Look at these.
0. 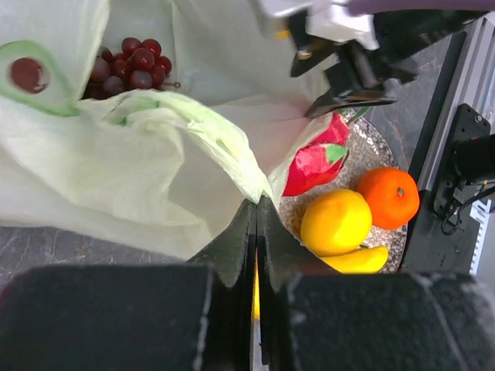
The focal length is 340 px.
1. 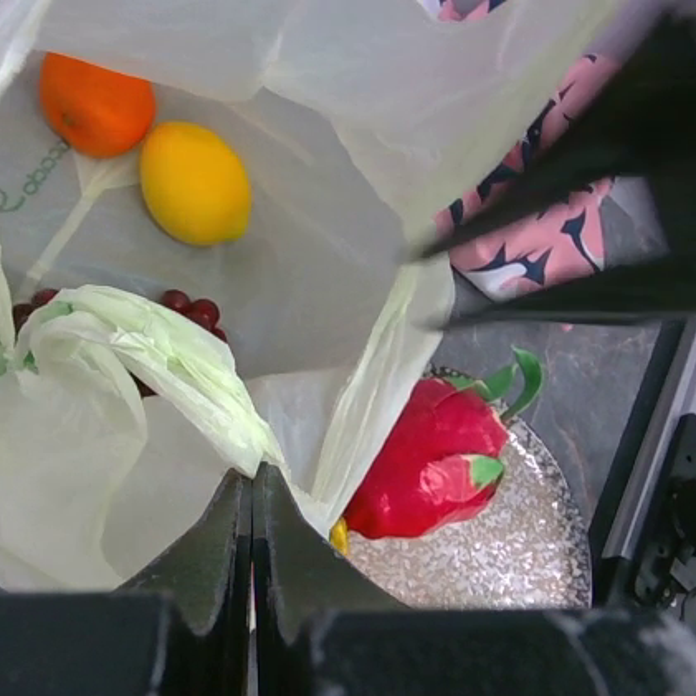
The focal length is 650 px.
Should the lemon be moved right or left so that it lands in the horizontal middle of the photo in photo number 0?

left

